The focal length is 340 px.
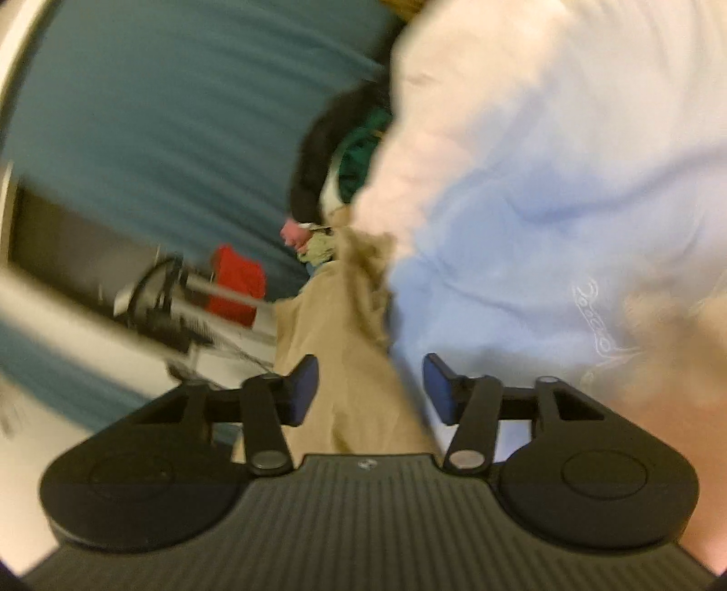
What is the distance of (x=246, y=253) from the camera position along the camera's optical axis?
1390 millimetres

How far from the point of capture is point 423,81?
15.27 inches

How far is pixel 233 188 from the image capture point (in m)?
1.312

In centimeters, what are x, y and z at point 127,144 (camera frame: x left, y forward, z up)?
(105.1, 109.7, 60.5)

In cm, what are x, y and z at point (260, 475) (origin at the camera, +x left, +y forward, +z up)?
(2.1, 5.5, -3.6)

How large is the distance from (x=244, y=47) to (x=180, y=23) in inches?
13.98

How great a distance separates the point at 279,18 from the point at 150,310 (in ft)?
4.113

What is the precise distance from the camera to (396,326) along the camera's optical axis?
0.288 meters

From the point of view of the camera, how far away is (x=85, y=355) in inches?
55.00

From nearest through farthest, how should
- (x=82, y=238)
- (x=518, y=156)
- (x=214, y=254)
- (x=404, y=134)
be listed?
1. (x=518, y=156)
2. (x=404, y=134)
3. (x=214, y=254)
4. (x=82, y=238)

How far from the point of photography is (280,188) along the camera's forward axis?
53.94 inches

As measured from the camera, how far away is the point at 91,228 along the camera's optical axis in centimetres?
132.8

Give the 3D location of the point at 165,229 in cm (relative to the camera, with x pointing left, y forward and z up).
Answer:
(88.1, 125.1, 23.4)

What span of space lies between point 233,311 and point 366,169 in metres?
0.682

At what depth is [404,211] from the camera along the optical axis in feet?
1.125

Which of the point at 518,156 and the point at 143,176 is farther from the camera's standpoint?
the point at 143,176

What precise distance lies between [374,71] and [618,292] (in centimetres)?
146.3

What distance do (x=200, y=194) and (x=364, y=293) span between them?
1.265 m

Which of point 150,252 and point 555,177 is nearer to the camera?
point 555,177

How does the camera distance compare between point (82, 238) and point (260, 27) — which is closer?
point (260, 27)

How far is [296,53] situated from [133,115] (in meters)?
0.766

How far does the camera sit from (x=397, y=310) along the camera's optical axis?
0.296 metres

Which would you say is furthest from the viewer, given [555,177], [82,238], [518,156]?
[82,238]
